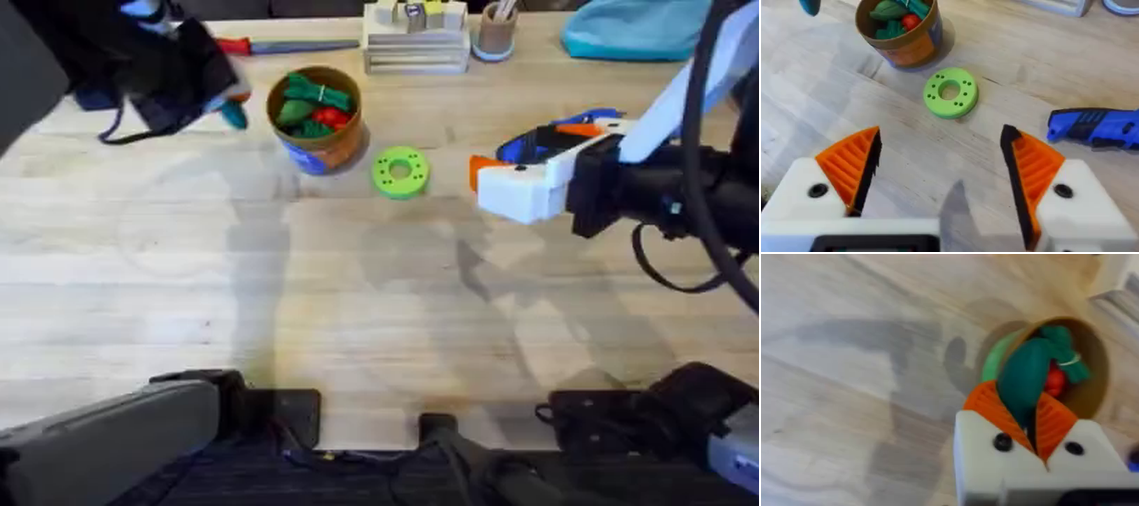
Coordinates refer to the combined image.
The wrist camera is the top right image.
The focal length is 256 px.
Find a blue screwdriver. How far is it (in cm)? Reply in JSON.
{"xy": [1103, 127], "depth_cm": 31.7}
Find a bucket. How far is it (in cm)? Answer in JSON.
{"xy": [910, 43], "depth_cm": 39.9}
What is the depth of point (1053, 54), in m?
0.41
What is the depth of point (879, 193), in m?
0.41
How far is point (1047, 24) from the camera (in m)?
0.43
